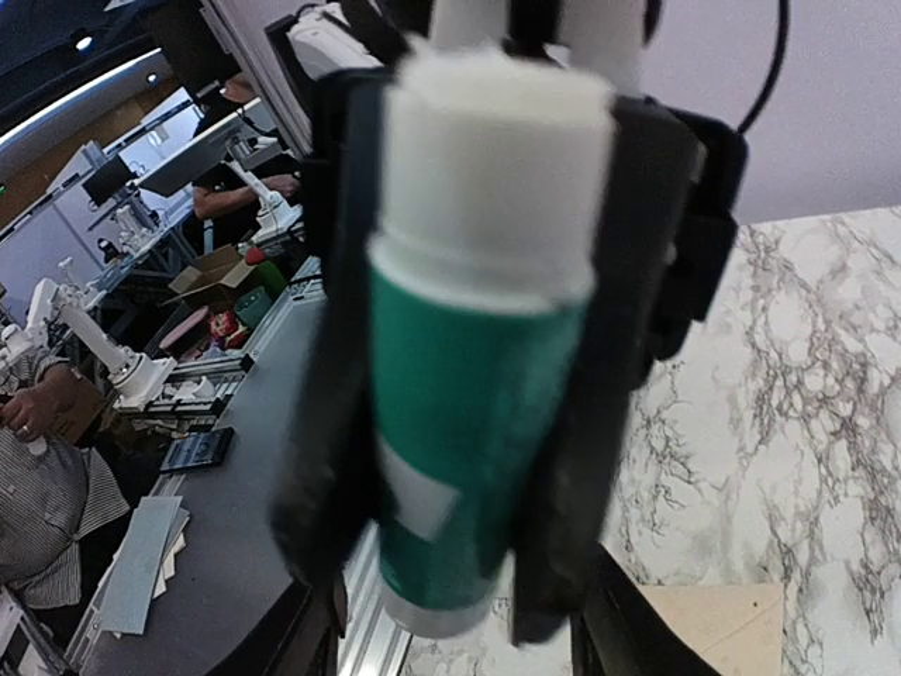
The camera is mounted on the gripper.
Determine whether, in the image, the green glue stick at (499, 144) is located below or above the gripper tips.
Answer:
above
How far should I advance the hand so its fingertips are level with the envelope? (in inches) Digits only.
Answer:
3.4
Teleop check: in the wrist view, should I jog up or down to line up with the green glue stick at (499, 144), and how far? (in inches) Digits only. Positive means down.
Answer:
-3.4
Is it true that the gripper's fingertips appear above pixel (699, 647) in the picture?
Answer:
yes
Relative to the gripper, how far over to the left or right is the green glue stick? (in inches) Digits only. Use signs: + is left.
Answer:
-0.1
